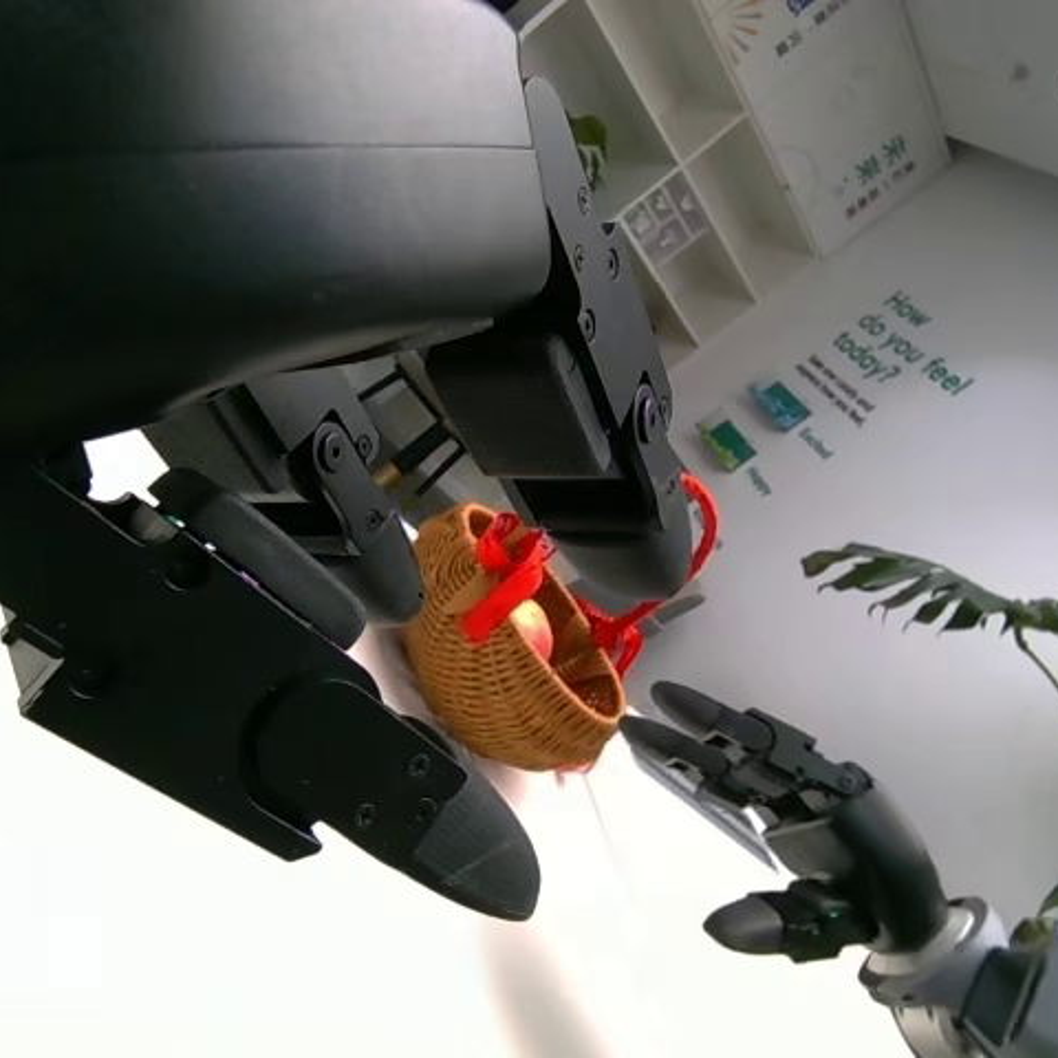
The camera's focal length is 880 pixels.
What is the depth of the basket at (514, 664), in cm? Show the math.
True size ≈ 18.2 cm
Edges: (430, 519), (569, 769)
Apparent size = sqrt((569 - 430)^2 + (769 - 519)^2) = 286 px
Distance from the camera = focal length * true size / apparent size = 880 * 18.2 / 286 = 56.0 cm
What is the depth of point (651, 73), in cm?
363.5
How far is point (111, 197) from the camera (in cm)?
6.0
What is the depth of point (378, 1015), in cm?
32.7
